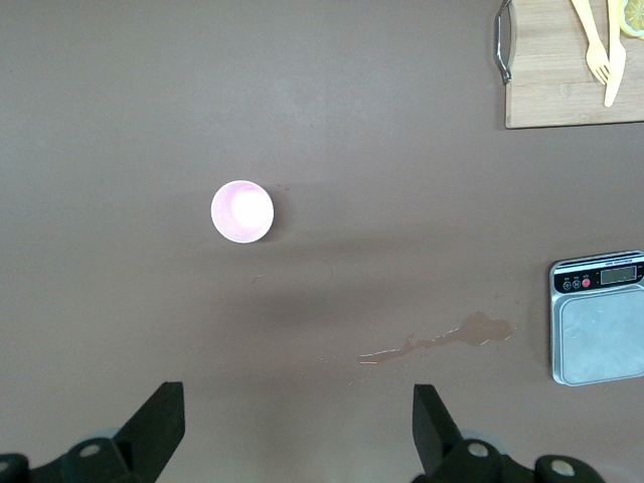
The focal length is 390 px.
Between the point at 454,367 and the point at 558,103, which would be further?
the point at 454,367

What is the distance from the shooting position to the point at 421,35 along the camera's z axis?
0.518 metres

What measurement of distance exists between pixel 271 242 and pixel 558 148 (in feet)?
1.431

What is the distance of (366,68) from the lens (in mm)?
525

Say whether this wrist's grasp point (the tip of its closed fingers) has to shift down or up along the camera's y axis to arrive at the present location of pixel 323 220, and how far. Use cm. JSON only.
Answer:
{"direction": "up", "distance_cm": 9.8}

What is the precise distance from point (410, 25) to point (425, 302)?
15.38 inches

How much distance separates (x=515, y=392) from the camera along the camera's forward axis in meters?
0.635

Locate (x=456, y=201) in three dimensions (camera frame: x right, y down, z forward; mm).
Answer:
(191, -64, 567)

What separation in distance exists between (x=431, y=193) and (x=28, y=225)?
1.897 ft

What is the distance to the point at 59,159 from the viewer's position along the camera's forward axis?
534mm

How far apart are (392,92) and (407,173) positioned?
11.3 centimetres

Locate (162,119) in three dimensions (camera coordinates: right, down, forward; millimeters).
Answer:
(-222, -173, 529)

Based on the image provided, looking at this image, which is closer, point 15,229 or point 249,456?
point 15,229

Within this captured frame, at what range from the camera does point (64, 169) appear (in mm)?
538

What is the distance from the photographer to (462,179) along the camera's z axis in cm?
56.0

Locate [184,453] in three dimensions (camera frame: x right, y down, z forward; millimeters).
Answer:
(-231, 341, 637)

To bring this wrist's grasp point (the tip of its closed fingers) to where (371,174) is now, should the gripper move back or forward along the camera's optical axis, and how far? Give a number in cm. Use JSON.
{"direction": "forward", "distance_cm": 39.0}

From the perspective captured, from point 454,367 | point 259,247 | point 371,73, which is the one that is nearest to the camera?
point 371,73

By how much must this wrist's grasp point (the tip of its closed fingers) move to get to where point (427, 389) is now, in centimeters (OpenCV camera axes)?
(4.8, -0.9, -2.1)

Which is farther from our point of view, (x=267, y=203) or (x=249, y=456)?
(x=249, y=456)

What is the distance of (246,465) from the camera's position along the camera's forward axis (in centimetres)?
64.6

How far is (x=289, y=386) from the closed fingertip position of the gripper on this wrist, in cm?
48.5

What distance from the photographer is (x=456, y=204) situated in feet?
1.862

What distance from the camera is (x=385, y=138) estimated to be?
545 mm

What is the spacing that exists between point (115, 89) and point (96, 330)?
35.2 centimetres

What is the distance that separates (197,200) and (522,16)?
505 millimetres

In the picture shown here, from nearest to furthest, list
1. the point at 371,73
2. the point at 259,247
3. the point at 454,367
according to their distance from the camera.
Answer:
the point at 371,73 → the point at 259,247 → the point at 454,367
